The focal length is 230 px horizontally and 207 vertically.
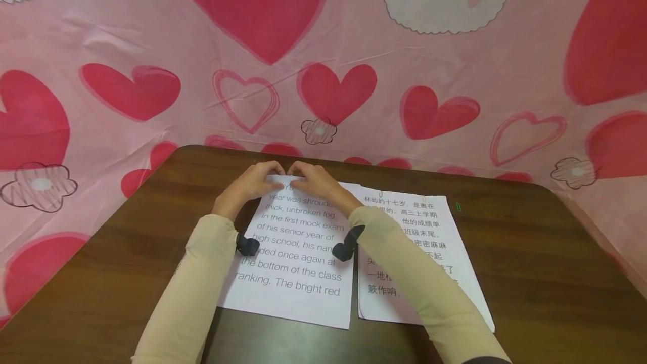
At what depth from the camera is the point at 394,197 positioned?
1.804 ft

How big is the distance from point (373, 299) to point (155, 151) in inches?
23.39

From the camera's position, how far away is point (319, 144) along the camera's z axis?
599 mm

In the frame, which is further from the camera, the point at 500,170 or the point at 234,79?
the point at 500,170

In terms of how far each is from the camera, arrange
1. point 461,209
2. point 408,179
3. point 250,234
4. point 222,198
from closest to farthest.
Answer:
point 222,198 → point 250,234 → point 461,209 → point 408,179

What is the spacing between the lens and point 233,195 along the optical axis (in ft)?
1.313

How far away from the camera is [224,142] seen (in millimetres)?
625

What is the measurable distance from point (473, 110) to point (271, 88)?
0.418 meters

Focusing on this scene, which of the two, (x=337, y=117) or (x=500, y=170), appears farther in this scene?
(x=500, y=170)

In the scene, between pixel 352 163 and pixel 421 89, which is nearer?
pixel 421 89

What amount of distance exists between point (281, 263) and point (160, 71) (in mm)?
462

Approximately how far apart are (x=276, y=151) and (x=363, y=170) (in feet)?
0.806

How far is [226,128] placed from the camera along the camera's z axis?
58.9 cm

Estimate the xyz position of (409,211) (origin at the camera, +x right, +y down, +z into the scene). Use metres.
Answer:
(0.191, 0.075, 0.525)

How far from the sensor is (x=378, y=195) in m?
0.551

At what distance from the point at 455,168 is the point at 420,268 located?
1.369ft

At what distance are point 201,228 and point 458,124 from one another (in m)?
0.542

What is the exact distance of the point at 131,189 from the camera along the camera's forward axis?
49.7 cm

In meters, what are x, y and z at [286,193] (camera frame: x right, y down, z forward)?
(-0.084, 0.030, 0.515)

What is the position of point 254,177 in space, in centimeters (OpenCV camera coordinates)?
(-12.7, -0.7, 42.9)

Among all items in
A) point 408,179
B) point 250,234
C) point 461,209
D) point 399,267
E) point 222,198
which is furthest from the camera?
point 408,179

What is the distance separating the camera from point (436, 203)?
544 millimetres

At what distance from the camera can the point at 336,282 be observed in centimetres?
39.7
